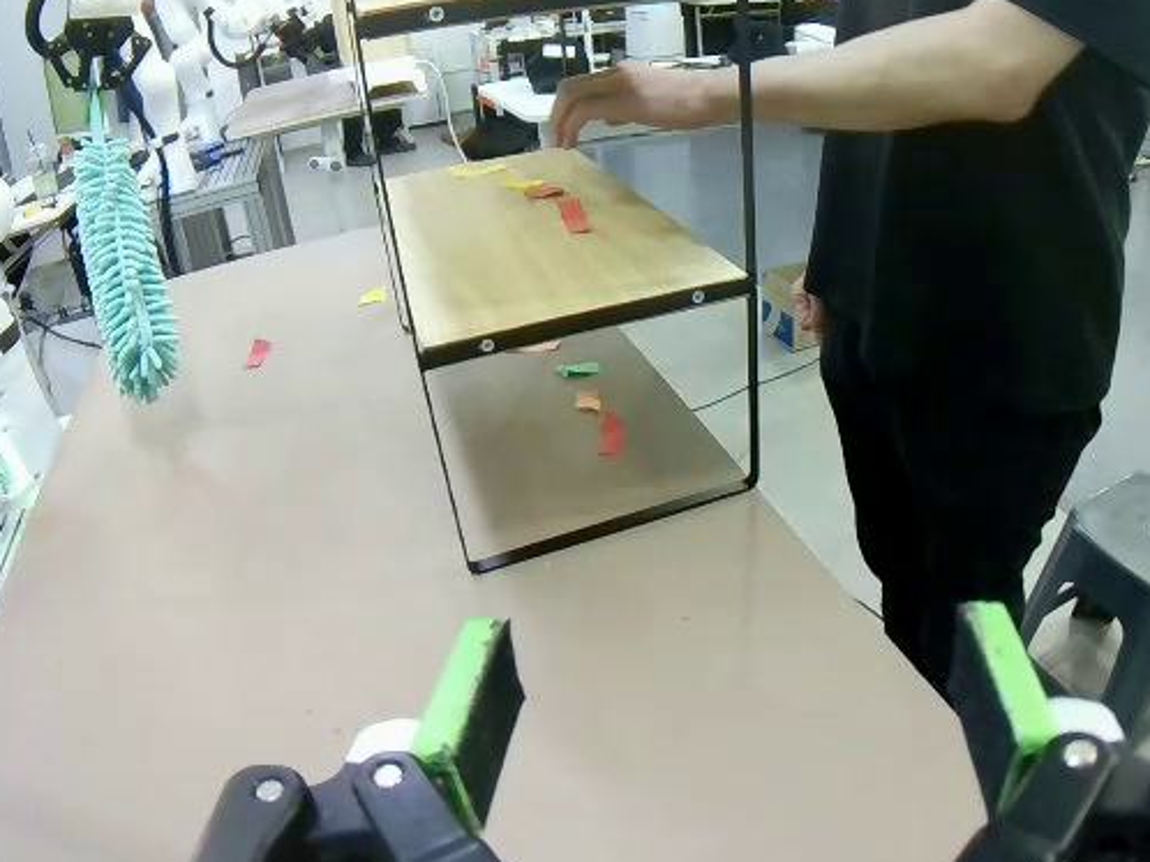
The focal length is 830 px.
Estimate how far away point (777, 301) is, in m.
2.631
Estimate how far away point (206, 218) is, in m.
2.179
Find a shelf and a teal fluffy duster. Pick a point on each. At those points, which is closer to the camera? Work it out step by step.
Shelf: at (557, 266), depth ≈ 53.6 cm
Teal fluffy duster: at (125, 278), depth ≈ 64.5 cm
Comparison: 53.6 < 64.5
Closer to the camera: shelf
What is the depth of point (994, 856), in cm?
7.7
